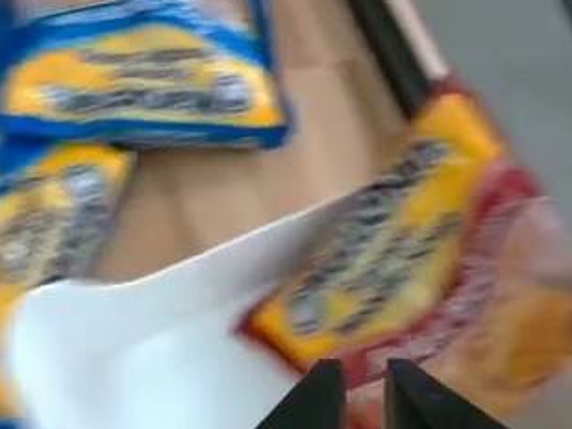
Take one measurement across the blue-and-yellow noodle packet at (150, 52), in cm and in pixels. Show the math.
True size ≈ 12.5 cm
Endpoints: (7, 50), (271, 54)
Apparent size = sqrt((271 - 7)^2 + (54 - 50)^2) = 264 px
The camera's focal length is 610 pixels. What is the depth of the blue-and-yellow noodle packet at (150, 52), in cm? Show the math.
Depth = focal length * true size / apparent size = 610 * 12.5 / 264 = 28.9 cm
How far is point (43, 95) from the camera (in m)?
0.268
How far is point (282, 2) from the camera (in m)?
0.360
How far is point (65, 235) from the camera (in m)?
0.254
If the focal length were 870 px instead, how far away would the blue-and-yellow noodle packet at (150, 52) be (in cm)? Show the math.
Depth = focal length * true size / apparent size = 870 * 12.5 / 264 = 41.2 cm
